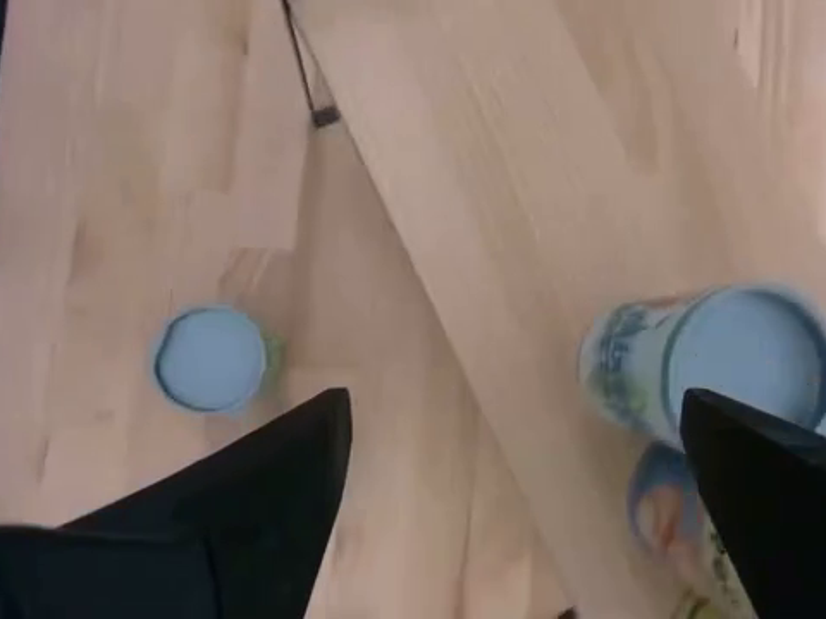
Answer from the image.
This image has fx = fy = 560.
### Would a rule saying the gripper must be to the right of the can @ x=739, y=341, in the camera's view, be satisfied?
No.

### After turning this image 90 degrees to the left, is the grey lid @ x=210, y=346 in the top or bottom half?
Bottom.

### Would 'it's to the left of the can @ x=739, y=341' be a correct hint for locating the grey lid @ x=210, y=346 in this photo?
Yes.

